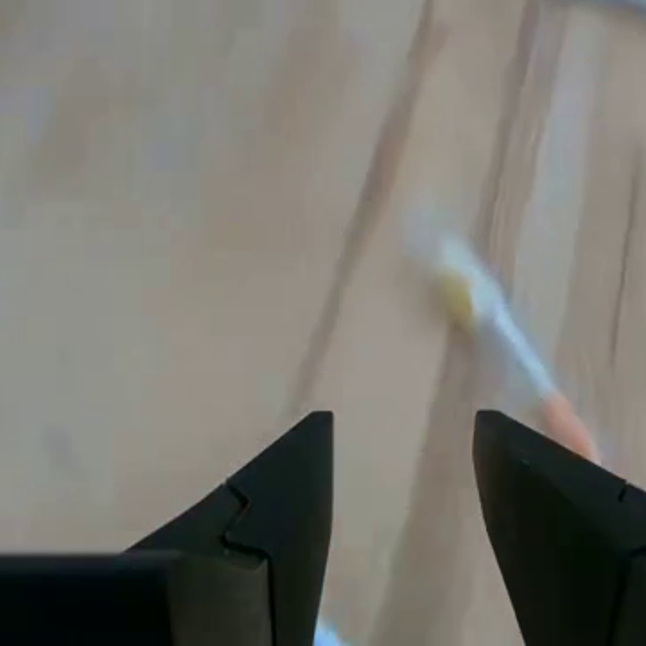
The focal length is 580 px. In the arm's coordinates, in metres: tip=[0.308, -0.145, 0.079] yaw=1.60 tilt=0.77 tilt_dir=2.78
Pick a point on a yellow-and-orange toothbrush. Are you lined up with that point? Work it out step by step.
Yellow-and-orange toothbrush: at (476, 305)
Where the gripper would land if lowered straight down: (286, 476)
Offset right in the image: about 0.074 m
Offset up in the image: about 0.067 m
Image right, in the arm's axes = (cos(yaw), sin(yaw)) = (cos(1.60), sin(1.60)) = (-0.029, 1.000)
Image up, in the arm's axes = (-sin(yaw), cos(yaw)) = (-1.000, -0.029)
Move = offset right * image right + offset up * image up = 0.074 * (-0.029, 1.000) + 0.067 * (-1.000, -0.029) = (-0.069, 0.072) m
New position = tip + move = (0.308, -0.145) + (-0.069, 0.072) = (0.239, -0.073) m
Distance to move = sqrt((-0.069)^2 + 0.072^2) = 0.100 m
Lined up (within 0.02 m)? 0.100 >= 0.02, so no
